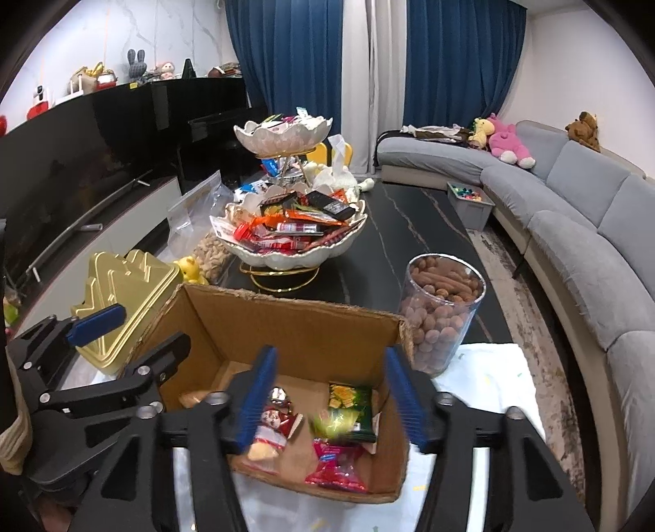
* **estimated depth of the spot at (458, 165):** 144 centimetres.
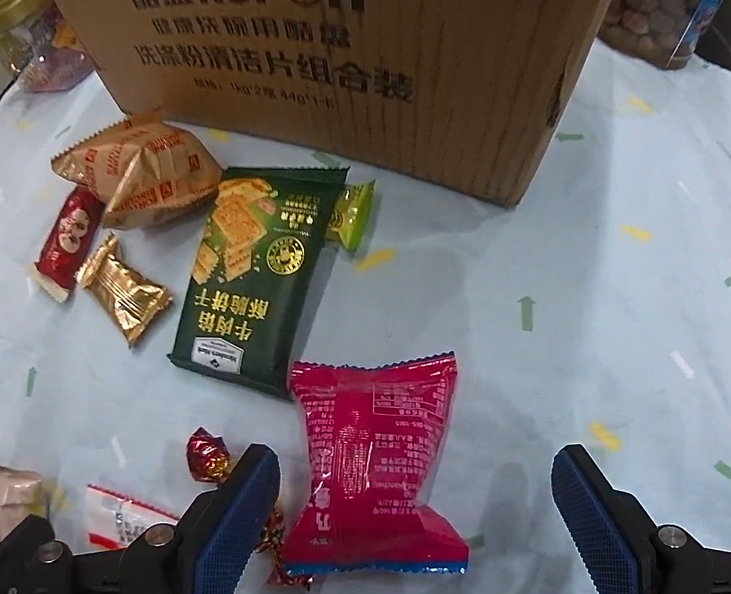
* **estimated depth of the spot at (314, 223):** 15 centimetres.
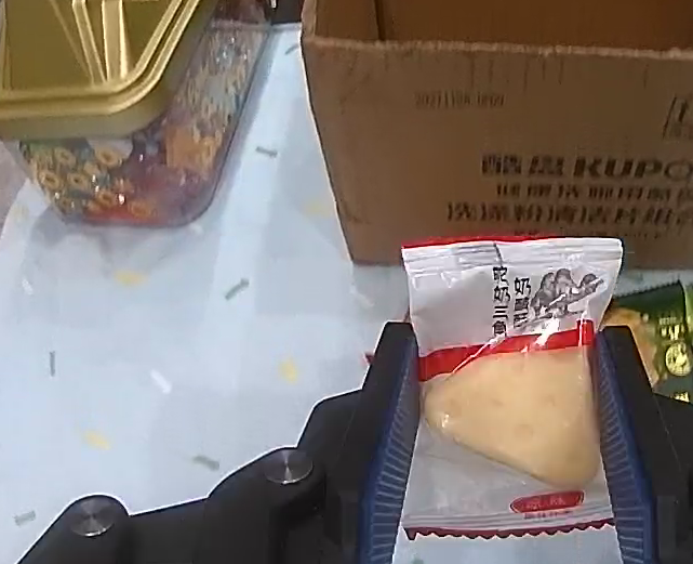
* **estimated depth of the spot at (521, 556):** 27 centimetres.
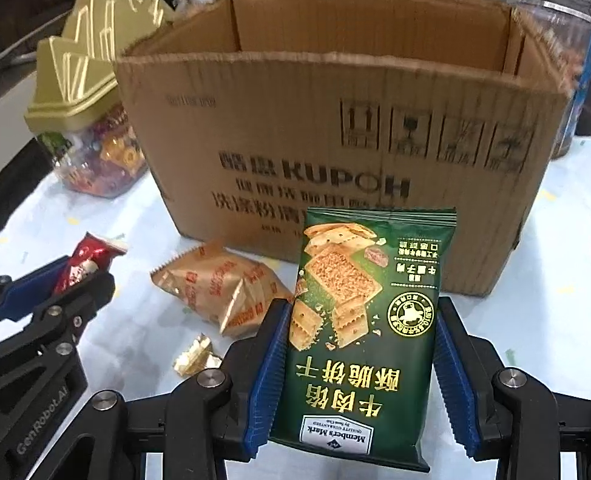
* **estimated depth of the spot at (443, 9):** 21 centimetres.
